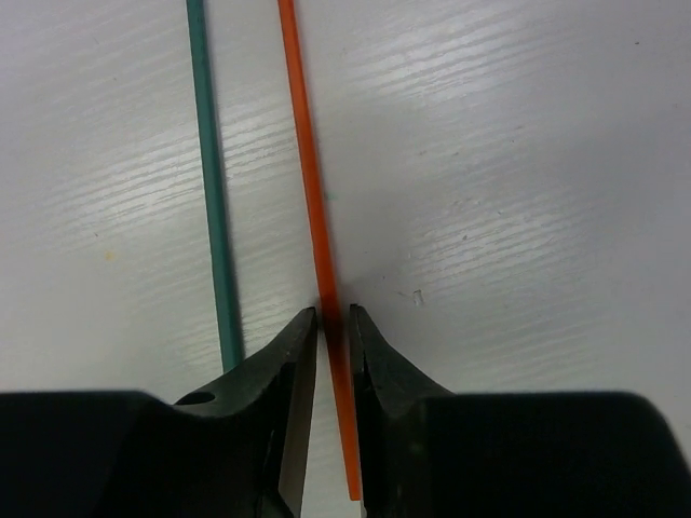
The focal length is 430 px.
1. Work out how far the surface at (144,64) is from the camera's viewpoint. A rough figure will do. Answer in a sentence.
The depth of the surface at (144,64) is 129 millimeters.
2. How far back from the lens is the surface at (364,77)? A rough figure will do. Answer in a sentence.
The surface at (364,77) has a depth from the camera of 126 millimeters.
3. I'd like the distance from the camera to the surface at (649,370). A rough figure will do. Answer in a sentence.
The estimated depth of the surface at (649,370) from the camera is 148 millimeters.
